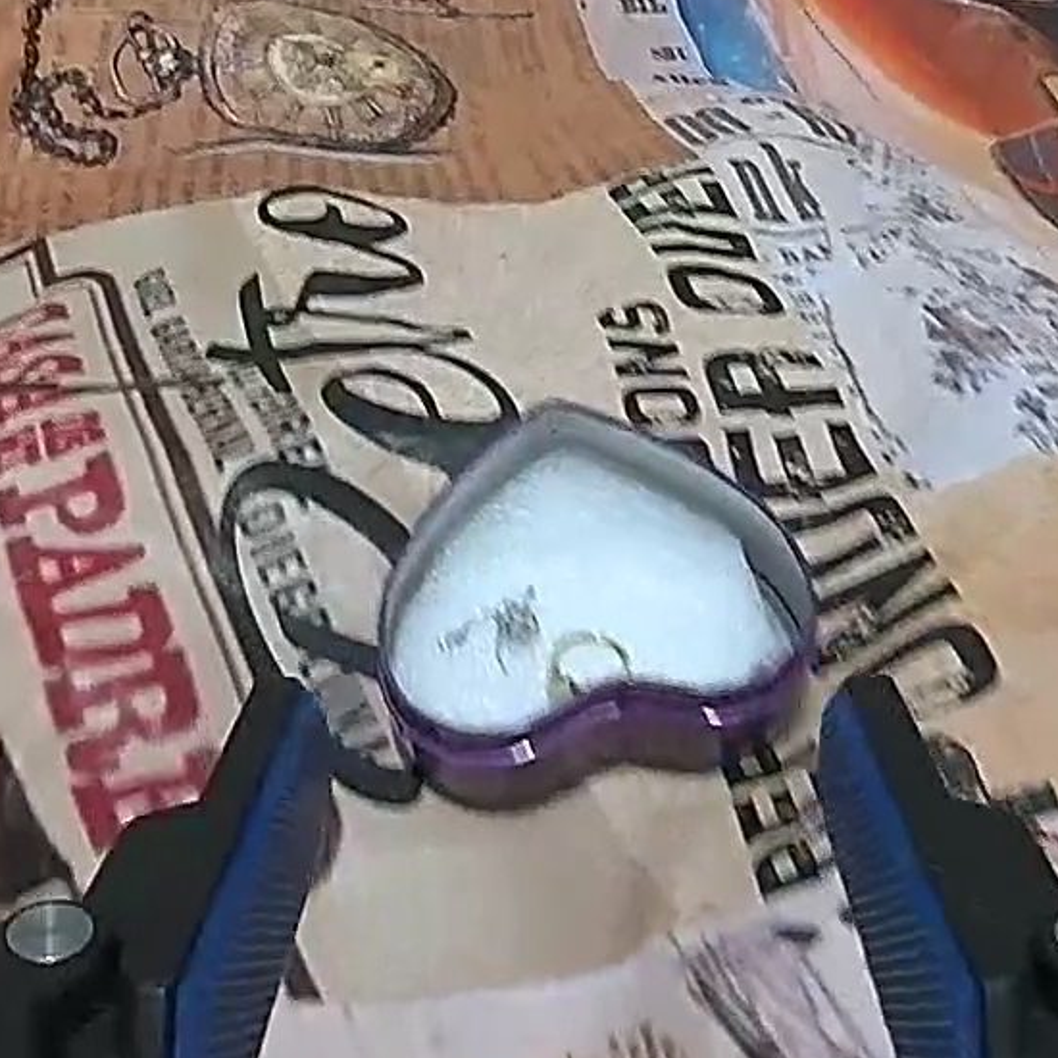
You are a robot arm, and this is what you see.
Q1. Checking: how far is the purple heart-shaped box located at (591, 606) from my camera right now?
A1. 0.279 m from the camera.

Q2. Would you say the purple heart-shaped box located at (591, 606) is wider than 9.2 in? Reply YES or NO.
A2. NO.

